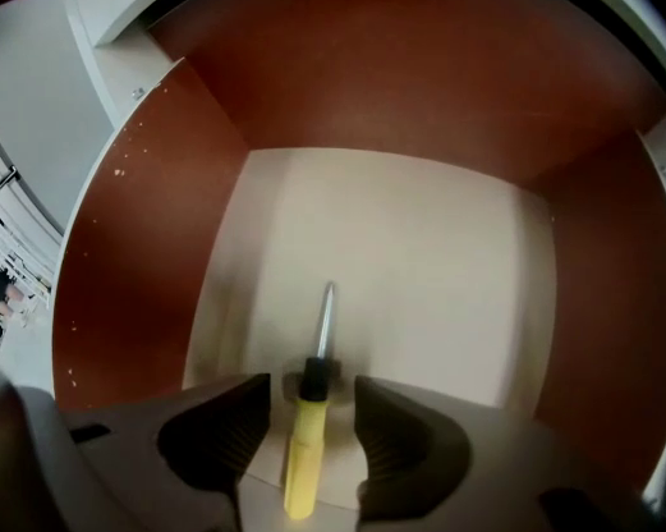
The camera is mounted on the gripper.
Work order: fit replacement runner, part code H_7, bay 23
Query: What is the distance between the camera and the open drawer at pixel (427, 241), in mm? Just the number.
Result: 122
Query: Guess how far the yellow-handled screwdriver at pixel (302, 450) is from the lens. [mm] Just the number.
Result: 77
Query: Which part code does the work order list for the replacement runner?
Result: The work order lists part code H_7.
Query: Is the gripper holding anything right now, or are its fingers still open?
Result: Nothing clearly held; fingers look open
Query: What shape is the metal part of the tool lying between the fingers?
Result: It's a thin, straight shaft.
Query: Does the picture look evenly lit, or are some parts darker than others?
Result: It's uneven, with the pale bottom surface fairly bright and the reddish-brown sides and the gripper darker.
